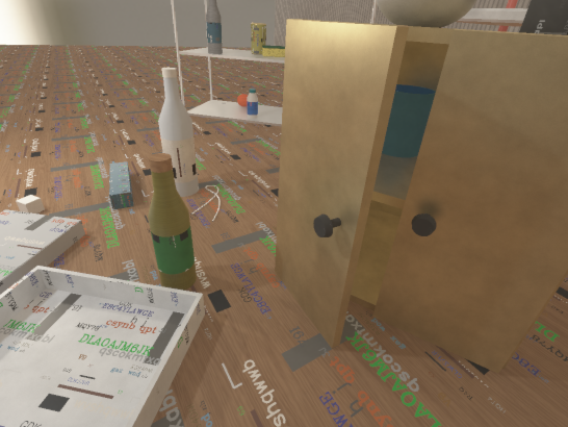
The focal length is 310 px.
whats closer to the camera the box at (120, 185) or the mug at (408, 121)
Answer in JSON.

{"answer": "mug"}

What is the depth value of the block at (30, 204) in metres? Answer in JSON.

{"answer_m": 0.691}

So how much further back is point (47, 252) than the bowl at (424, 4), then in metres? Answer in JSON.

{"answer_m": 0.221}

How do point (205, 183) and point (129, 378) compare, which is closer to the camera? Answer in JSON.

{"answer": "point (129, 378)"}

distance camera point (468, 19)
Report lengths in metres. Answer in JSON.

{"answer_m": 0.818}

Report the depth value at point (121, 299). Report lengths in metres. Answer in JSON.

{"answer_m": 0.507}

